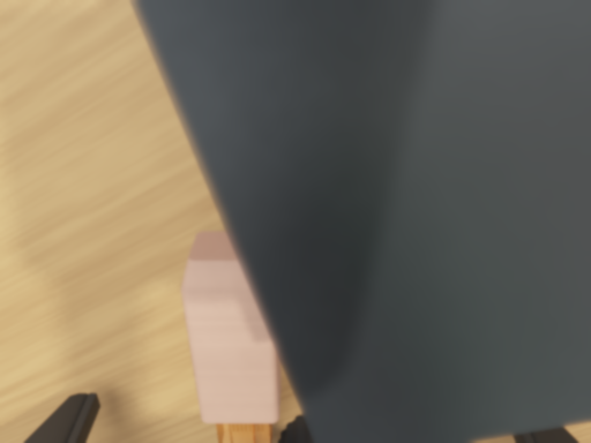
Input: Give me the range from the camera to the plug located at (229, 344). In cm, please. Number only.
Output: 9.3
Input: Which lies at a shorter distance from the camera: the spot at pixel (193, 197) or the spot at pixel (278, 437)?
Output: spot at pixel (193, 197)
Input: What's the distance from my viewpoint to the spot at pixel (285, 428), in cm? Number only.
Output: 12.3
